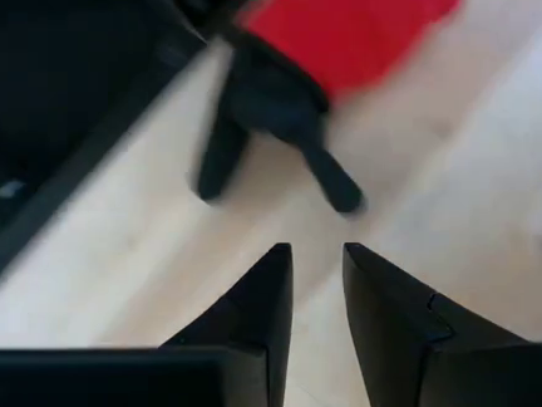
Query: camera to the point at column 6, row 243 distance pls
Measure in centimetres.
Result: 24.7
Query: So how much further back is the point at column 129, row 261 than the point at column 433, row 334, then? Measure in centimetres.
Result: 16.1
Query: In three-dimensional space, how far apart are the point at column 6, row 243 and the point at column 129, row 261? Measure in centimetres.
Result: 8.6
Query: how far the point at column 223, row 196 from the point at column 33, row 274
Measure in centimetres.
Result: 12.2
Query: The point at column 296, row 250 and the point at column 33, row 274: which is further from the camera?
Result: point at column 33, row 274
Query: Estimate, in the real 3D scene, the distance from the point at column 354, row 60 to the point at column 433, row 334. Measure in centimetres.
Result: 15.1
